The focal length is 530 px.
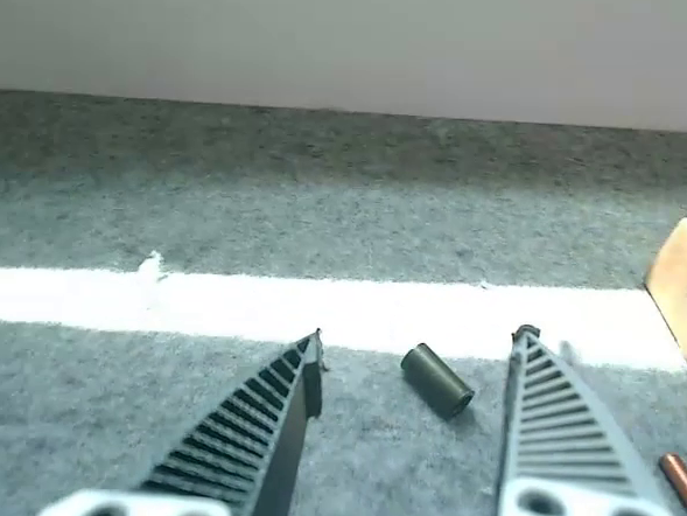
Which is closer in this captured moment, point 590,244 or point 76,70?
point 590,244

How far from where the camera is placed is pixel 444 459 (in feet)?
0.76

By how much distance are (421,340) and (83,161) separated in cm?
26.6

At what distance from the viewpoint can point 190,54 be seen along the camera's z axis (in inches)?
16.75

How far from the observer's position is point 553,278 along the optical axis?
0.33 metres

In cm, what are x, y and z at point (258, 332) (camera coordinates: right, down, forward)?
(-4.4, 3.9, 27.4)

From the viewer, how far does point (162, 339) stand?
0.27 m

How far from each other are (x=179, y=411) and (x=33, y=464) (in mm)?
59

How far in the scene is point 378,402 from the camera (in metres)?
0.25

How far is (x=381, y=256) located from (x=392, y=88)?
0.19 m

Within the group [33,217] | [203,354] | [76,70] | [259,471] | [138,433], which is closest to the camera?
[259,471]

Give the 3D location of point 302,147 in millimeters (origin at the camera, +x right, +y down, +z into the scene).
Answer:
(-32, -86, 412)

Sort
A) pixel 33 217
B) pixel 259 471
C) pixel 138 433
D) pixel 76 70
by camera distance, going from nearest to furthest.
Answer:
pixel 259 471, pixel 138 433, pixel 33 217, pixel 76 70

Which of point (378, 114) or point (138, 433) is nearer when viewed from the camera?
point (138, 433)

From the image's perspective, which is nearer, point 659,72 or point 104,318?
point 104,318

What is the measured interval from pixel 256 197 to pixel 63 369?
161 millimetres

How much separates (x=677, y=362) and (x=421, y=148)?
0.23 metres

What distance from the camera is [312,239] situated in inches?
13.06

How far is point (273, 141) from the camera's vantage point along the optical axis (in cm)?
41.4

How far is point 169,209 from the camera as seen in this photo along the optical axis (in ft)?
1.12

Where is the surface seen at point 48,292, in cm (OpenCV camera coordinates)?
(-15.6, 1.8, 28.3)

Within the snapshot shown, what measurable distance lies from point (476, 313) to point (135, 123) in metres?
0.30

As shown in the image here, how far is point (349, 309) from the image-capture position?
29.2 cm
